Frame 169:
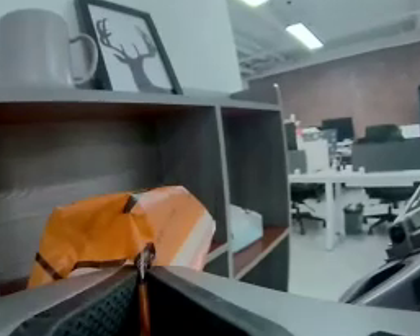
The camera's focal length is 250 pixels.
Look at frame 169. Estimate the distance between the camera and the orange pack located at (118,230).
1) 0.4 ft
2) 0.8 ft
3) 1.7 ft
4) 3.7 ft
1
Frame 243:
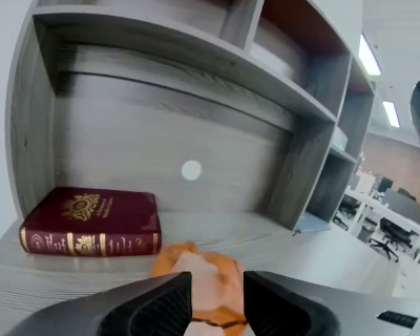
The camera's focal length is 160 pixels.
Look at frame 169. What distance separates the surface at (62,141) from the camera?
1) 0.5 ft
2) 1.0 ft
2
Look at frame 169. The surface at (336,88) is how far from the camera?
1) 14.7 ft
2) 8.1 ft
1
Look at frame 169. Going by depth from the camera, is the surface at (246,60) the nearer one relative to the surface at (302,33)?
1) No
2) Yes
1
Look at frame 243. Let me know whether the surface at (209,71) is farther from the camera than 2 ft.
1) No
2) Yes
1
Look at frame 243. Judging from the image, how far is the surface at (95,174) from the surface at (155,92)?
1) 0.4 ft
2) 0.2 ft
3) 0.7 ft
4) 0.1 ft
3
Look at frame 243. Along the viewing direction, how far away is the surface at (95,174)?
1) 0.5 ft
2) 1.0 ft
2
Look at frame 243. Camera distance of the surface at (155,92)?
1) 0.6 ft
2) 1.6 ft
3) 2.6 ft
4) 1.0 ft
4
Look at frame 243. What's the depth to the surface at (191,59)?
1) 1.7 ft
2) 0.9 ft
2
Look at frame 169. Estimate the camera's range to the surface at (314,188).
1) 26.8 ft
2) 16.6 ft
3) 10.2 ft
3
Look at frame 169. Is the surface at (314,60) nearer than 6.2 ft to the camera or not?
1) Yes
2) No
2
